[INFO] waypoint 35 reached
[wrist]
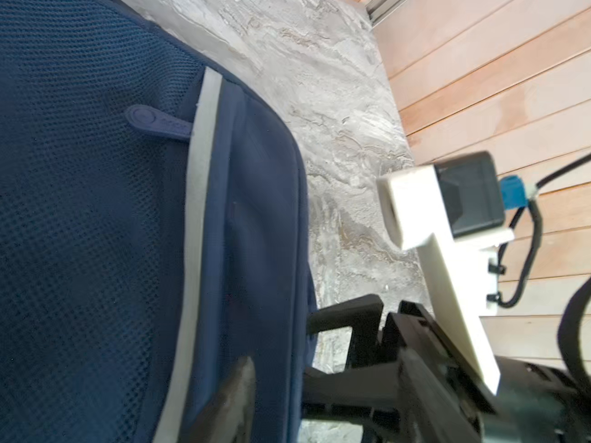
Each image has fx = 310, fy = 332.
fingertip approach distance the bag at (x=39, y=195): 4.7 cm
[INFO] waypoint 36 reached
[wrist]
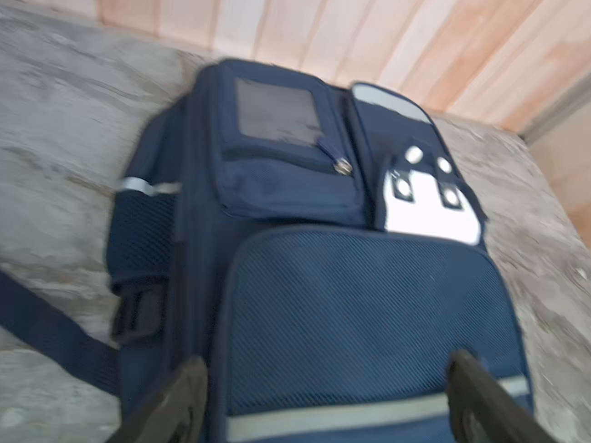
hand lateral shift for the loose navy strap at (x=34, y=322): Left 20.7 cm
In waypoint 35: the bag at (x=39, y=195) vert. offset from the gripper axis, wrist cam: Up 3.3 cm
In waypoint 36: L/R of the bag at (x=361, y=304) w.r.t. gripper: Right
